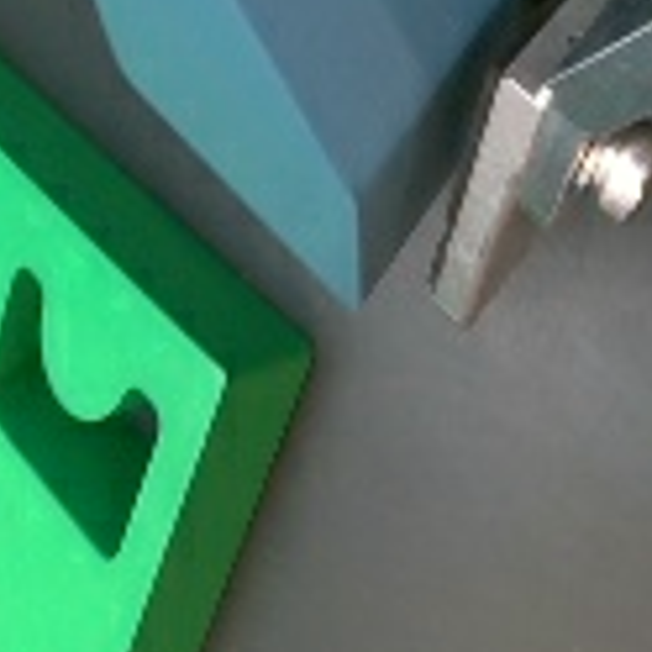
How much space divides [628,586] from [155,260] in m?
0.138

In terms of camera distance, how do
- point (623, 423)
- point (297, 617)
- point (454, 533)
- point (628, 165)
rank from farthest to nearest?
point (297, 617), point (454, 533), point (623, 423), point (628, 165)

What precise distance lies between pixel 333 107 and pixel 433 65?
0.017 metres

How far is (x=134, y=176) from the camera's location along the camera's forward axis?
275 millimetres

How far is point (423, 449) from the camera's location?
0.236 meters

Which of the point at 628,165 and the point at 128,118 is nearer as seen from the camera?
the point at 628,165

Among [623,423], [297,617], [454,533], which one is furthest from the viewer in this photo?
[297,617]

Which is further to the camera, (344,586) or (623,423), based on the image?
(344,586)

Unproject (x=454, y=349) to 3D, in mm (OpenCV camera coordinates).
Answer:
(34, 4, 230)

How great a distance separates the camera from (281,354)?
232 millimetres

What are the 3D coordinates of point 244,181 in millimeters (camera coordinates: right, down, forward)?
(-15, -19, 144)

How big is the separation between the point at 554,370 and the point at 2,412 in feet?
0.528

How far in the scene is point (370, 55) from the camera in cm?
11.5

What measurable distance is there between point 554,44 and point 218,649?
20.5 centimetres

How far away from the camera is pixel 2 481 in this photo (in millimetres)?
243

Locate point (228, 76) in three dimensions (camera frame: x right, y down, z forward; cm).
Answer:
(-1.4, -2.8, 11.9)

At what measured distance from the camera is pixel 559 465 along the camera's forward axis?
0.722 ft

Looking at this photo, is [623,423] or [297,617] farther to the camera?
[297,617]

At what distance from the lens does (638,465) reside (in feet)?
0.694

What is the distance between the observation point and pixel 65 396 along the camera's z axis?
22.9 centimetres

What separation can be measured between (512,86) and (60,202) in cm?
15.8

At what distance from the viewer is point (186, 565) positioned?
234 millimetres

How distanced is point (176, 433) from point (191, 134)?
3.12 inches
